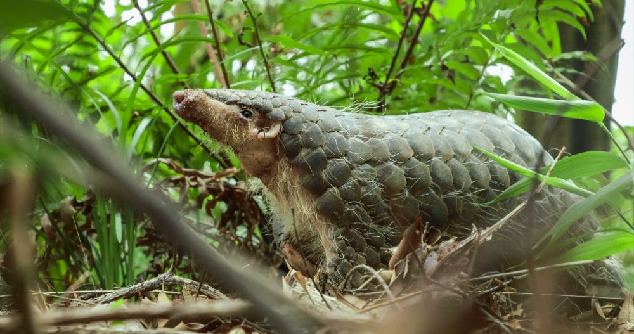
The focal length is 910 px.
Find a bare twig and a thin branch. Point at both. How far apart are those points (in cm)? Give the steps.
Bare twig: at (154, 286), depth: about 91.0 cm
Thin branch: at (152, 96), depth: about 125.0 cm
Gap across the image: about 22.5 cm
Depth gap = 125.0 - 91.0 = 34.0 cm
Straight-line distance = sqrt(gap across the image^2 + depth gap^2) = sqrt(22.5^2 + 34.0^2) = 40.8 cm
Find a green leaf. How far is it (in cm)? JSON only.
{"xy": [570, 170], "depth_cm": 88.8}
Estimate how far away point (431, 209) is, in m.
0.972
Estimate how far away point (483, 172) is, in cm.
99.8
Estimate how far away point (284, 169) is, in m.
0.981
